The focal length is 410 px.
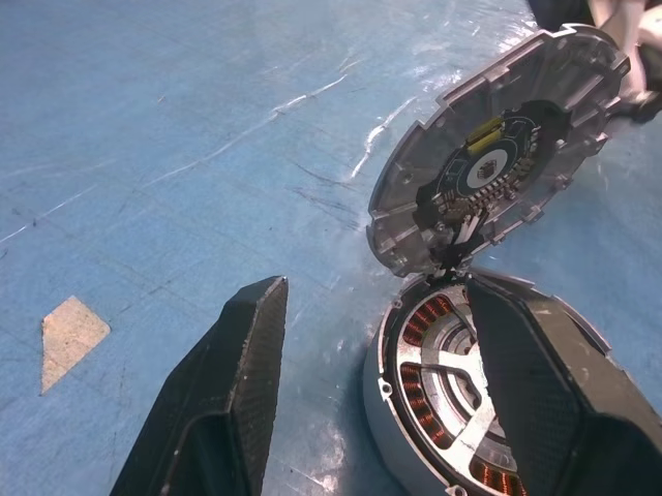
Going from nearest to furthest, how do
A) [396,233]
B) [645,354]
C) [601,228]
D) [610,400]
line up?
[610,400] < [396,233] < [645,354] < [601,228]

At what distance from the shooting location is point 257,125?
0.27 m

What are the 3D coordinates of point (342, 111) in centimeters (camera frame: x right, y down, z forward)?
(0.8, -10.5, 29.6)

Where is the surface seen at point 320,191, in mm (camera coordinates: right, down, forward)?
(-7, -36, 234)

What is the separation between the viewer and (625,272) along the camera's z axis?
0.783ft

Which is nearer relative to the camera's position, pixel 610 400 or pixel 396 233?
pixel 610 400

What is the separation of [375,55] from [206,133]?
203 millimetres

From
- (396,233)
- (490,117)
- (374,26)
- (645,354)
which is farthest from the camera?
(374,26)

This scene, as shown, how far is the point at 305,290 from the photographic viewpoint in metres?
0.19

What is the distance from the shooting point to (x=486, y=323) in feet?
0.32

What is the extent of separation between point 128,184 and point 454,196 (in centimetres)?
16.7

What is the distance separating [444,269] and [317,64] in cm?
25.0

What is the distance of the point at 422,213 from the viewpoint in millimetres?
134

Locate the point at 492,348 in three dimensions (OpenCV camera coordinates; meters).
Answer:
(0.037, 0.022, 0.093)

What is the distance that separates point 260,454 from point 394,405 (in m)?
0.07

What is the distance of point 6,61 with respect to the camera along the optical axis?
0.862 ft

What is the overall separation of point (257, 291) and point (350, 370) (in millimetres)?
88

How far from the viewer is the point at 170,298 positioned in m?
0.17

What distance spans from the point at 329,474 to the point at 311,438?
0.01 m

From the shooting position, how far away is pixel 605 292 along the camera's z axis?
8.81 inches

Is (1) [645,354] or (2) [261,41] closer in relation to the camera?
(1) [645,354]

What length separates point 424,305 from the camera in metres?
0.15

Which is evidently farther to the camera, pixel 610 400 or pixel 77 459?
pixel 77 459
